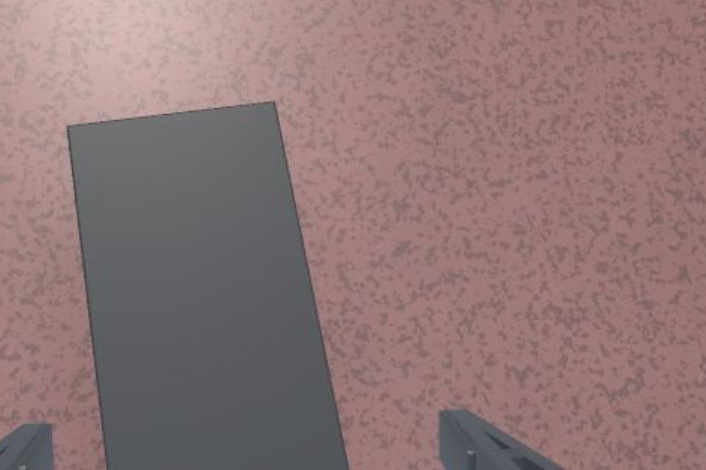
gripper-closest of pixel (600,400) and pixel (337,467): Pixel (337,467).
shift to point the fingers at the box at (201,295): Left 1.3 centimeters and up 1.5 centimeters.
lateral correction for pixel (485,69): Right 11.1 centimeters.
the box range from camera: 21.7 centimeters.
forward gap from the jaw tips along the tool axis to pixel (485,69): 18.7 centimeters.
